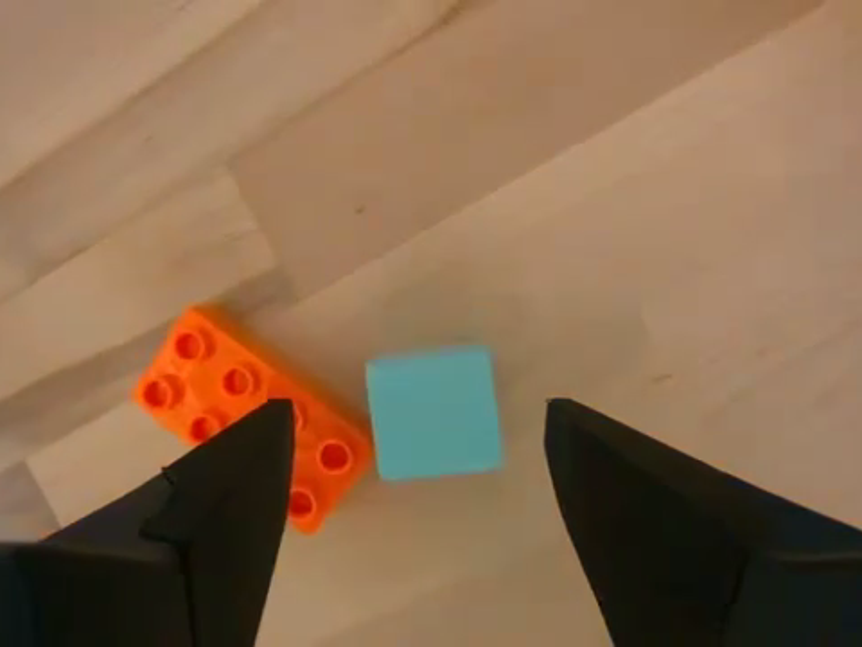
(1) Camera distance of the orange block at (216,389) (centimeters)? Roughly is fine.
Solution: 16 centimeters.
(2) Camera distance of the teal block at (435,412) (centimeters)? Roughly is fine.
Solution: 14 centimeters.
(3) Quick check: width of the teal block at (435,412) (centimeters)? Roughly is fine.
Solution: 3 centimeters.
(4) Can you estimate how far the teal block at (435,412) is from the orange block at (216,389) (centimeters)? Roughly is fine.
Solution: 6 centimeters.
